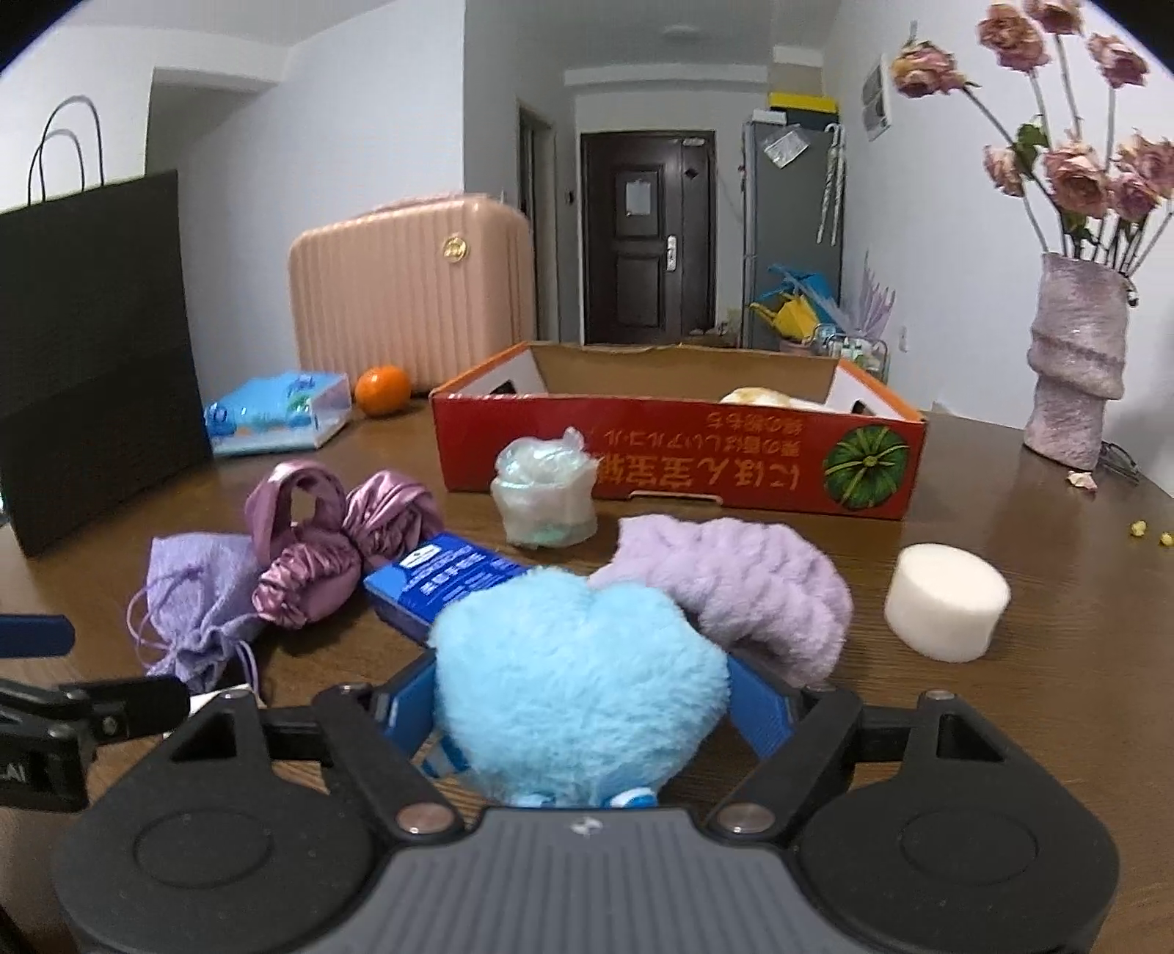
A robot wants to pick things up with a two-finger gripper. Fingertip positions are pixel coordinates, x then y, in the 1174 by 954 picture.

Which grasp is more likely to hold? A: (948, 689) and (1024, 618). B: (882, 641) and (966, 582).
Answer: B

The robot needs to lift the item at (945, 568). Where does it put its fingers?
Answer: [[869, 588], [1010, 646]]

